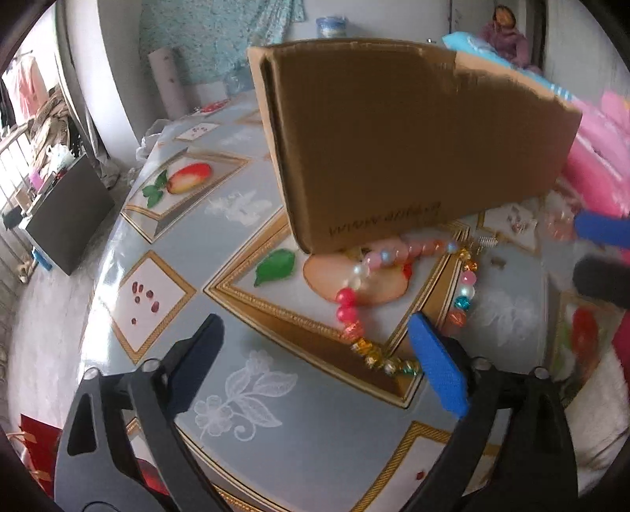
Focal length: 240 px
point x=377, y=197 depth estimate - 11.9 cm.
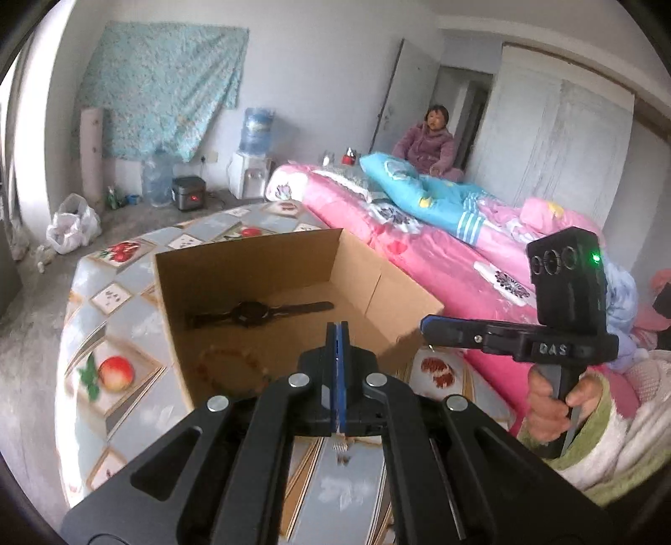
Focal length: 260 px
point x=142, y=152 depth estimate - 137.7 cm.
